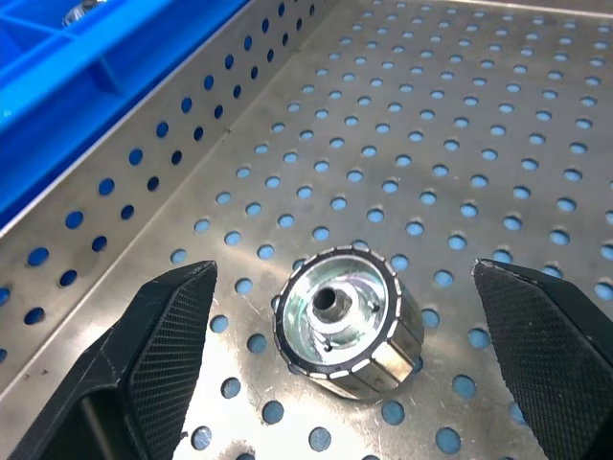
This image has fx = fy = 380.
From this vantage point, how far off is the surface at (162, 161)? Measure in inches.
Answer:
About 7.2 in.
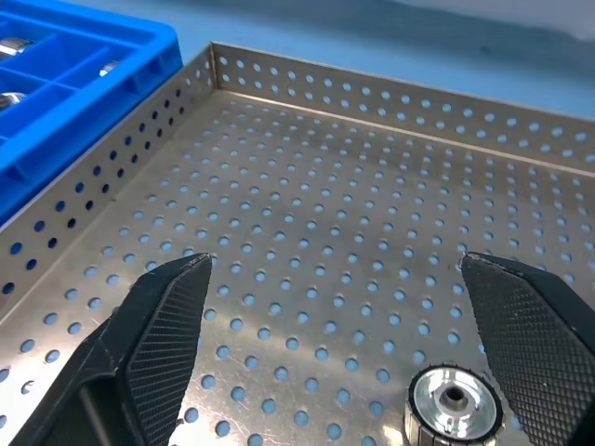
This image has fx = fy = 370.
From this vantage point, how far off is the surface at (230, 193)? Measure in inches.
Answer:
About 10.9 in.
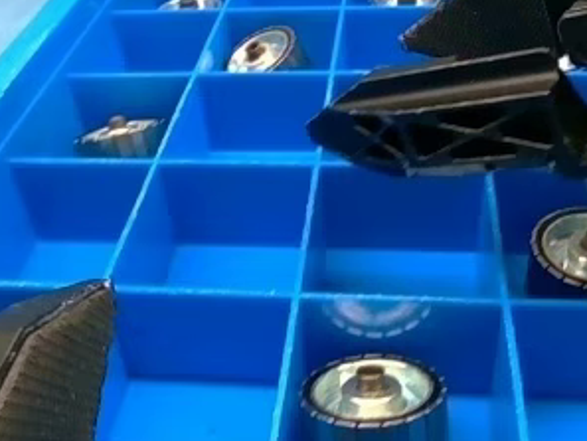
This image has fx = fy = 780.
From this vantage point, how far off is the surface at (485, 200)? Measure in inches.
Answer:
About 9.1 in.
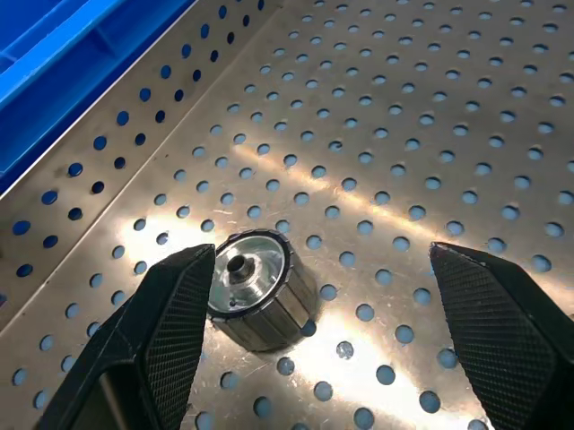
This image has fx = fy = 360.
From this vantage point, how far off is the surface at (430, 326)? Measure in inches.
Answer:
About 5.6 in.
